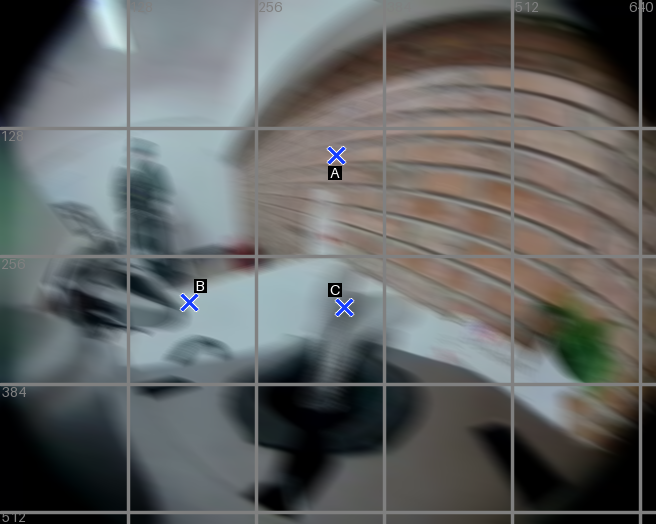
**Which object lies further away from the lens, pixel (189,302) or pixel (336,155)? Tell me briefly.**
I'd go with pixel (336,155).

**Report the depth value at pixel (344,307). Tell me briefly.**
That's 106 mm.

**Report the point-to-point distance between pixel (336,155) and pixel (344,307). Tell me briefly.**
About 488 mm, straight-line.

